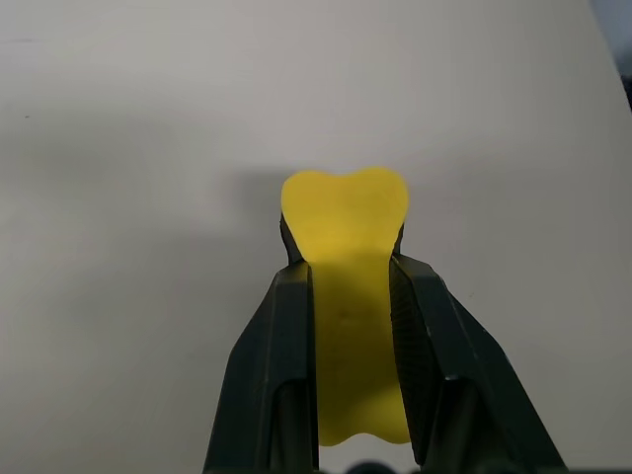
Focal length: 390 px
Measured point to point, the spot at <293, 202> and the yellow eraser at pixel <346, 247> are 2cm apart.
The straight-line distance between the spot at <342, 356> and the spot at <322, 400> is 1cm.
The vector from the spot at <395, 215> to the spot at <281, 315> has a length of 5cm.
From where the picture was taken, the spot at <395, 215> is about 10cm away.
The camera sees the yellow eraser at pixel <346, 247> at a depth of 10cm.
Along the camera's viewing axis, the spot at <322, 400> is 9cm out.
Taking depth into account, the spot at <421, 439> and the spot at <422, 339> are 2cm apart.
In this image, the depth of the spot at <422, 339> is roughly 7cm.
